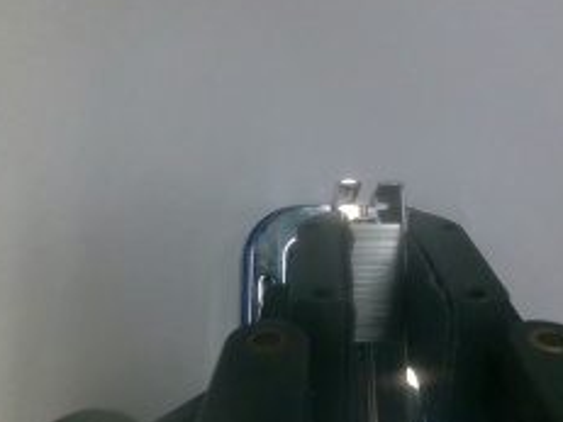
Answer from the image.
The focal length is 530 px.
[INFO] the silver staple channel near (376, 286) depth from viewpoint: 9.1 cm
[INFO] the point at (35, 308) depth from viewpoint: 14.5 cm
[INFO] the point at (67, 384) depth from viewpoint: 13.8 cm
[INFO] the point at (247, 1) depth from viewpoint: 18.2 cm
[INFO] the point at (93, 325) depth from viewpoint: 14.3 cm
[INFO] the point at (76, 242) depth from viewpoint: 15.2 cm
